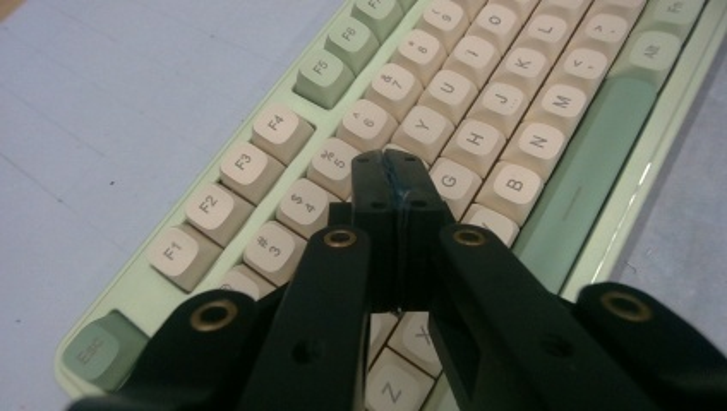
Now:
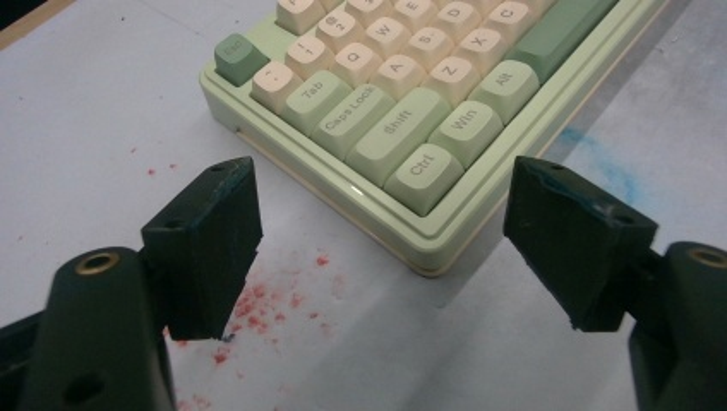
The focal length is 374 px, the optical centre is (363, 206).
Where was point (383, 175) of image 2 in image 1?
out of view
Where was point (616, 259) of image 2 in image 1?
on the gripper
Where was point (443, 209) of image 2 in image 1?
out of view
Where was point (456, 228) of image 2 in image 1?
out of view
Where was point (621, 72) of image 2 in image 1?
hidden
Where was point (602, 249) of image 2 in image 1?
on the gripper
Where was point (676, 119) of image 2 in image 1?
hidden
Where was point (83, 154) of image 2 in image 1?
out of view
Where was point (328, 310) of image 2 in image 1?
out of view
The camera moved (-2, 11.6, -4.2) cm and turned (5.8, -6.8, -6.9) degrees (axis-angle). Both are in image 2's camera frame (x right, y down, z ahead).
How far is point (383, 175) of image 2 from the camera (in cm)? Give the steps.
Match in image 1: out of view, so can't triangulate
Estimated depth: about 12.8 cm
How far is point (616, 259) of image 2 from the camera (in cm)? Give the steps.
Match in image 1: it moves with the camera, so can't triangulate
Estimated depth: about 7.3 cm
